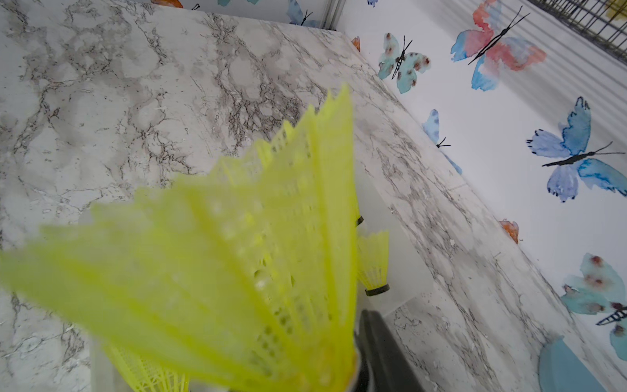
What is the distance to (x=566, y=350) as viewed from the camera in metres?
0.361

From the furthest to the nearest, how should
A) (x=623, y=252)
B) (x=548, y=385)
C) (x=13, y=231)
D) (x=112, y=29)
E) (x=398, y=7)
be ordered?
(x=398, y=7) > (x=112, y=29) > (x=623, y=252) > (x=548, y=385) > (x=13, y=231)

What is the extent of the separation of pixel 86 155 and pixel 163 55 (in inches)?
8.20

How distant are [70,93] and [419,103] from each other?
58.6 cm

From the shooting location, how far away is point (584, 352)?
0.376 m

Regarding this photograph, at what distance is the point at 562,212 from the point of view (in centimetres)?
40.2

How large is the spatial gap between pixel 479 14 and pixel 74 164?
0.621m

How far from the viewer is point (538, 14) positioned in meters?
0.374

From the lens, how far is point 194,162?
32.5cm

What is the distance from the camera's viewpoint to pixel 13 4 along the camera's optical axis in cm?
36.5

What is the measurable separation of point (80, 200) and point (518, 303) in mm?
557

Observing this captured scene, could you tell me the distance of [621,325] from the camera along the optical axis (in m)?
0.373

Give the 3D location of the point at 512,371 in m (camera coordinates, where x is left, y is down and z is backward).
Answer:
(-0.237, 0.194, -0.322)

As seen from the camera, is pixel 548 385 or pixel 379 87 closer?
pixel 548 385

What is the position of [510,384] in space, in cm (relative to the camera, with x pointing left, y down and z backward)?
(-22.8, 20.2, -31.3)

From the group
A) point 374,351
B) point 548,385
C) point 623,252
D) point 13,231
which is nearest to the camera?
point 374,351

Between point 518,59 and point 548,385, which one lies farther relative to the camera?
point 518,59

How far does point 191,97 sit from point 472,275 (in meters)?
0.474

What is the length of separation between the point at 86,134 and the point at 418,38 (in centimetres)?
58.5

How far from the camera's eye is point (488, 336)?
13.26 inches

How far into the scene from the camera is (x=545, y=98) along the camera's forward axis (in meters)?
0.389

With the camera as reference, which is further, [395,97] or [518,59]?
[395,97]

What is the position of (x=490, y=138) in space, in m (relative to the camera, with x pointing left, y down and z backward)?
(-0.319, -0.097, -0.462)
